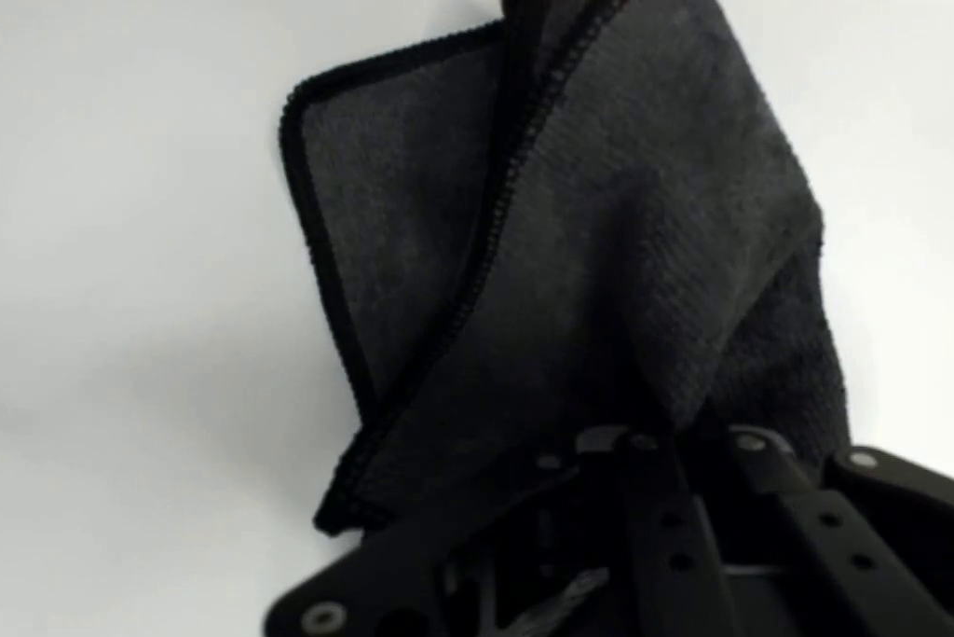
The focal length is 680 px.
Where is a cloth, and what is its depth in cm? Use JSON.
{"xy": [559, 211], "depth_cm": 15.1}
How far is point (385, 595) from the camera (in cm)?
8.9
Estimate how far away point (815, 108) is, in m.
0.20
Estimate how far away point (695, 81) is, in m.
0.14
